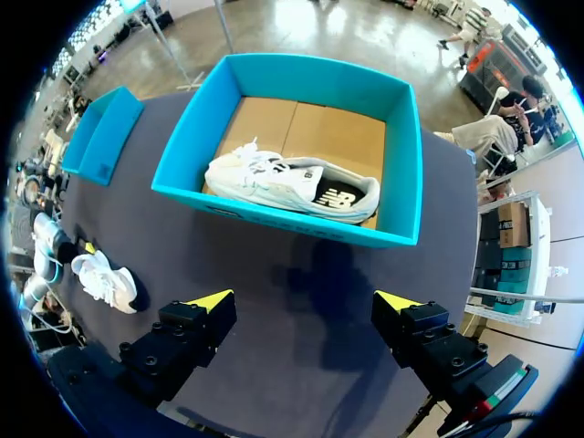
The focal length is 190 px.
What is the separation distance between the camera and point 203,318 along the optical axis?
0.069 metres

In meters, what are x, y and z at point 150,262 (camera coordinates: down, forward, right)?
(0.087, 0.330, -0.356)

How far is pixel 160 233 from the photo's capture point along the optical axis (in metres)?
0.340

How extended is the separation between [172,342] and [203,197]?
195 millimetres

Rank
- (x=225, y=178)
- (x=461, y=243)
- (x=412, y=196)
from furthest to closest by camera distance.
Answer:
(x=461, y=243) → (x=225, y=178) → (x=412, y=196)

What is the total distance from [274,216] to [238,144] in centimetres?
24.0

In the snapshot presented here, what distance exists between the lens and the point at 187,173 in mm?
288

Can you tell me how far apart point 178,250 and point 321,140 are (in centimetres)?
37.7

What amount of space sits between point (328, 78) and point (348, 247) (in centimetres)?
33.4

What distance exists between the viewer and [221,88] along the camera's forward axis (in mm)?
289

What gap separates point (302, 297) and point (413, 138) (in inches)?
12.95

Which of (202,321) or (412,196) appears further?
(412,196)

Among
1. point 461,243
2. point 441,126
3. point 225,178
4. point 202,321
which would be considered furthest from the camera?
point 441,126

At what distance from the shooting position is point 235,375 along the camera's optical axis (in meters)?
0.301

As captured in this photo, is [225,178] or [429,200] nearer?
[225,178]

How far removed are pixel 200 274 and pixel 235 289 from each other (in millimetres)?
81

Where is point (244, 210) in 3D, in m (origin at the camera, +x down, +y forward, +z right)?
(-0.017, 0.221, -0.072)

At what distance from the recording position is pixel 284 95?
1.197ft

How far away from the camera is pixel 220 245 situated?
1.118 ft

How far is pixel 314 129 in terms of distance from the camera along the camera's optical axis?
1.218ft

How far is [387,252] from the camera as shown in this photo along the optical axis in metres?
0.346

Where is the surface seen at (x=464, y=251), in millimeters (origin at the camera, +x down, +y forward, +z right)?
(66, 349, 390)

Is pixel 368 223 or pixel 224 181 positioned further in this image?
pixel 368 223
